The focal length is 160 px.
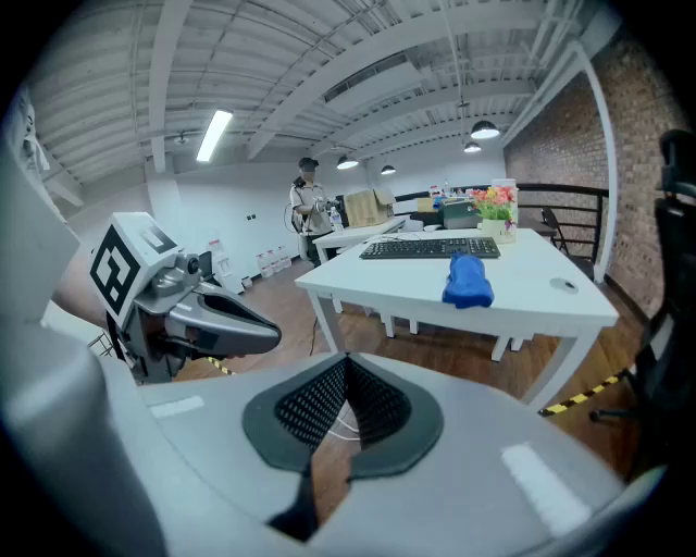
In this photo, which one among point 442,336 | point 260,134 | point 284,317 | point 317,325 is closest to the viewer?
point 442,336

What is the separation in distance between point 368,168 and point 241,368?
22.126 feet

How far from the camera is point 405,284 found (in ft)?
1.158

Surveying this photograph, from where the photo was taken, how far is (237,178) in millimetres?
2798

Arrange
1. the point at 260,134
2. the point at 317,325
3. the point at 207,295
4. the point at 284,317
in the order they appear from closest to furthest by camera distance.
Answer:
the point at 207,295 → the point at 317,325 → the point at 284,317 → the point at 260,134

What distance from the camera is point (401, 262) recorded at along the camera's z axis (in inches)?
18.33

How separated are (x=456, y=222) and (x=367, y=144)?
5344 mm

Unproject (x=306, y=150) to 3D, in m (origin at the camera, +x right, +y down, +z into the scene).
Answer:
(-1.265, -3.596, 4.016)

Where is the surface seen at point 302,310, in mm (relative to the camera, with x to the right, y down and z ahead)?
(-548, 427, 1851)

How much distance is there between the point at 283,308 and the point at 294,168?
3837 mm

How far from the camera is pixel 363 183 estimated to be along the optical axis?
554.5cm

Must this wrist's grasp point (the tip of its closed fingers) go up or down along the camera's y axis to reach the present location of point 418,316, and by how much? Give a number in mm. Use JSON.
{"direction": "down", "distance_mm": 29}

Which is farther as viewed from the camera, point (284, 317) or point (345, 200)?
point (284, 317)

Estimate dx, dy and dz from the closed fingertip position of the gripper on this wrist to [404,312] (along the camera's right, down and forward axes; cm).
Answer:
(11.8, 2.6, 21.3)

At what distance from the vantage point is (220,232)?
264.9cm

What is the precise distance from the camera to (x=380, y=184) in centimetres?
557.2

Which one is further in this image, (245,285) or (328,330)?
(245,285)

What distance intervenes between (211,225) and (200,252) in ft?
1.843

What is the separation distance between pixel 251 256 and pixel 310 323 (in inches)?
98.89

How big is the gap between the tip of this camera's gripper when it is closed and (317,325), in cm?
152.9

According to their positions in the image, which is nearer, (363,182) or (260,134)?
(260,134)

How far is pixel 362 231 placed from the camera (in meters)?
1.219

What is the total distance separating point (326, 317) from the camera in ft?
1.948

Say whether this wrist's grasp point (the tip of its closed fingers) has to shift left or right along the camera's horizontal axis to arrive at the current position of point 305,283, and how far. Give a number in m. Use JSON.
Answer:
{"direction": "left", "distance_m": 0.135}

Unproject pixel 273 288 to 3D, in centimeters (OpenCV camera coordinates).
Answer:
(-132.9, 25.6, 269.7)

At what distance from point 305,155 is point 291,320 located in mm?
4614

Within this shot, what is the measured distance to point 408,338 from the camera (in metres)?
1.100
